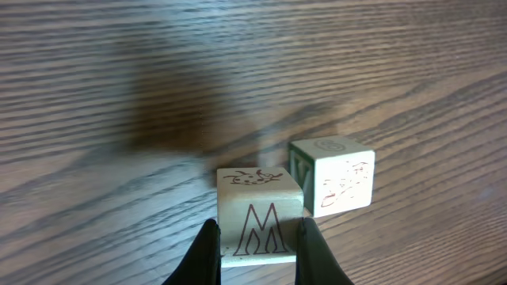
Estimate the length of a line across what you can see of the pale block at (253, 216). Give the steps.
Actual size: about 3.0 cm
Edges: (218, 218), (301, 215)
Apparent size = sqrt((301 - 218)^2 + (218 - 215)^2) = 83 px
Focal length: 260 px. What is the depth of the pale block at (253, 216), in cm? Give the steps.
Distance from the camera = focal length * actual size / apparent size = 260 * 3.0 / 83 = 9.4 cm
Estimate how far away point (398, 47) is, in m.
0.140
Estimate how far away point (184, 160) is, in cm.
12.5
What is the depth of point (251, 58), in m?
0.121
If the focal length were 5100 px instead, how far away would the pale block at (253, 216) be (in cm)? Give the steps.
Distance from the camera = focal length * actual size / apparent size = 5100 * 3.0 / 83 = 184.3 cm
